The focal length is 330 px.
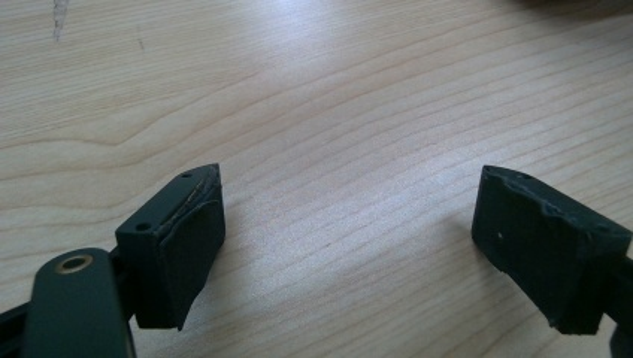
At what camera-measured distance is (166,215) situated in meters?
0.064

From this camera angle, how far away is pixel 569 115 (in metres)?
0.122

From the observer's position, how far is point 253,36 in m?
0.142

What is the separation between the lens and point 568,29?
0.469 ft

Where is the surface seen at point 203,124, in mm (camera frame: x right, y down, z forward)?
(-42, -21, 121)

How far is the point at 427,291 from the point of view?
9.4 centimetres

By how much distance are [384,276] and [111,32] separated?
0.154m

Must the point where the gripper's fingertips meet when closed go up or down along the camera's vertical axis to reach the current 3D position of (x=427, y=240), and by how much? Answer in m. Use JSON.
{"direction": "down", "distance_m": 0.017}

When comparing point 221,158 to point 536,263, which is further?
point 221,158

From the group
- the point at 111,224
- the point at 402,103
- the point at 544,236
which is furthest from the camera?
the point at 402,103

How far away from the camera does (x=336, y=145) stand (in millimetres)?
117

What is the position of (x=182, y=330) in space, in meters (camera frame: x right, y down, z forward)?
(-0.037, 0.042, 0.090)

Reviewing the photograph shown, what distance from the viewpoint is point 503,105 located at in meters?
0.124

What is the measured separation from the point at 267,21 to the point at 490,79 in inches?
3.88

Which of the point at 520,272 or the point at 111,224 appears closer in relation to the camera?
the point at 520,272

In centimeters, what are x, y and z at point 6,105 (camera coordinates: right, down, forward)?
(-12.1, -2.9, 12.5)

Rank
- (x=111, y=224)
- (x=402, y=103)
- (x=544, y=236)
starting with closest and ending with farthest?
(x=544, y=236), (x=111, y=224), (x=402, y=103)

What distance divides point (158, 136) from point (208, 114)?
0.020m

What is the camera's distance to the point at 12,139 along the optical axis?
0.119 m

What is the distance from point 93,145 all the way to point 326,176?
0.086 m

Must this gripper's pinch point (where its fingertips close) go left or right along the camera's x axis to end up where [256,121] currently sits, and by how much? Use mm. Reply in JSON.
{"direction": "left", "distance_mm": 33}

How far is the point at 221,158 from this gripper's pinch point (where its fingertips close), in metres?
0.045

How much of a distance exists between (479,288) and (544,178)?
0.047 metres

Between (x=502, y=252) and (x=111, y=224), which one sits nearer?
(x=502, y=252)

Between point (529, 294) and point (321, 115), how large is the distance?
85 millimetres

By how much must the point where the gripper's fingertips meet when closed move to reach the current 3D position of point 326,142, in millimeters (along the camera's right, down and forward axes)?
(-6, -15, 6)

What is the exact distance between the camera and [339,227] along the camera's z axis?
0.339 feet
